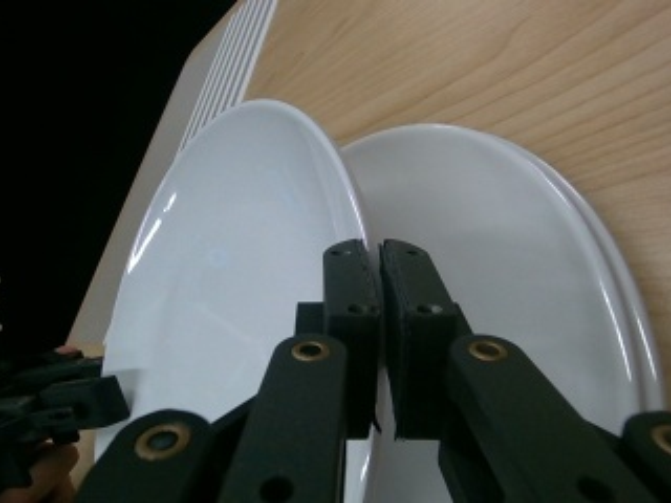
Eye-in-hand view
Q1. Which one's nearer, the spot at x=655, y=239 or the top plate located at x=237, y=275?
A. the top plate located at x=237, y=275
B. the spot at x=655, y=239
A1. B

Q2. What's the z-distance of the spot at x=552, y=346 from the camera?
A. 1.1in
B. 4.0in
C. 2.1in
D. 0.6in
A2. B

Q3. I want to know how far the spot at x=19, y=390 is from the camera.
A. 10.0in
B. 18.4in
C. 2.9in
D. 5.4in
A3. A

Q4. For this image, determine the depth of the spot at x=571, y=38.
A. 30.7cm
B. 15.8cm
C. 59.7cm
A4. B

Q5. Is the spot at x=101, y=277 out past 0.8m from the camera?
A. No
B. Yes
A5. A

